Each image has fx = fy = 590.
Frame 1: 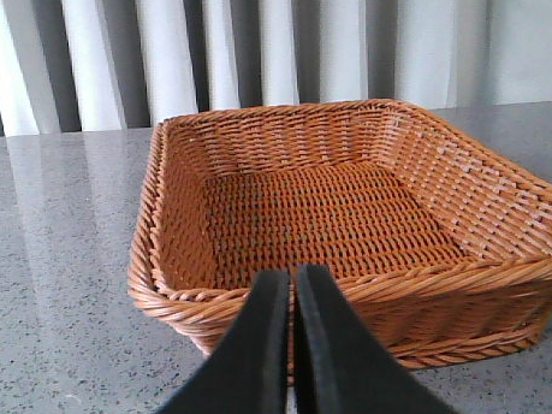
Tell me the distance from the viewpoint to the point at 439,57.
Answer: Around 754 mm
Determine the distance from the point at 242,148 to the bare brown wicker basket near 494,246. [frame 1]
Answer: Around 254 mm
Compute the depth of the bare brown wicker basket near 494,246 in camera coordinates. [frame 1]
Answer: Around 365 mm
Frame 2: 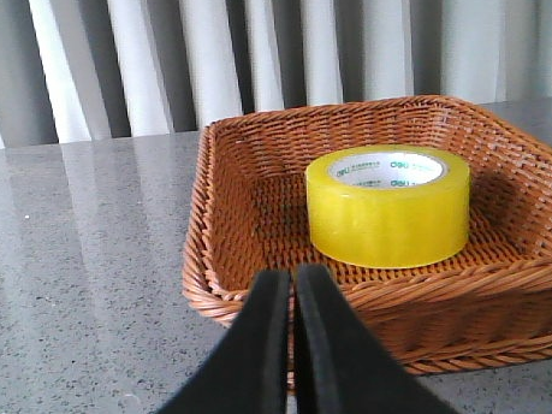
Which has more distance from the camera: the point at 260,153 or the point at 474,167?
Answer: The point at 260,153
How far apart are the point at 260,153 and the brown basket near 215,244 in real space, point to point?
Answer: Around 233 mm
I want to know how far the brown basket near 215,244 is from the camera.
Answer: Around 315 mm
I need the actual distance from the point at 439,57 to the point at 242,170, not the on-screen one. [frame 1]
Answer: Around 362 mm
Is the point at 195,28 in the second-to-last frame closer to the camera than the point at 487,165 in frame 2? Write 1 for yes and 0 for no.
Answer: 0
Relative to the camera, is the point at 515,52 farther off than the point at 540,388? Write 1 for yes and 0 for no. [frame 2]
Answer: 1
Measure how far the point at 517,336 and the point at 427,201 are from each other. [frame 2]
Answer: Around 94 mm
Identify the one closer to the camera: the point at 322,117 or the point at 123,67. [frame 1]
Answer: The point at 322,117
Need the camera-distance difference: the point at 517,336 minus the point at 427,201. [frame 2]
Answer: Around -62 mm
